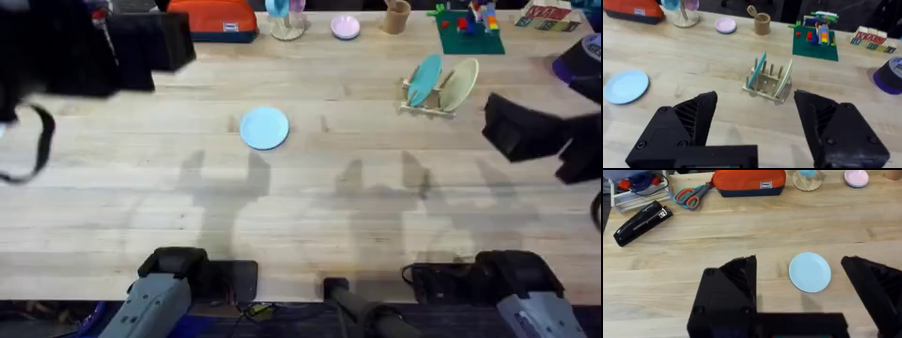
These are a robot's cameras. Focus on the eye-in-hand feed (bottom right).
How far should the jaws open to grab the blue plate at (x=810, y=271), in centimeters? 11.7 centimeters
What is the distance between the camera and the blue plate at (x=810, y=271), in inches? 20.8 inches
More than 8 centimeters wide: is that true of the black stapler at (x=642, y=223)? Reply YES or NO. NO
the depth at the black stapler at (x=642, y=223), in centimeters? 58.7 centimeters
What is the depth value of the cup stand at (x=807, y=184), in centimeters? 64.6 centimeters
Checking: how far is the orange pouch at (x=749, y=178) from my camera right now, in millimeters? 591 millimeters
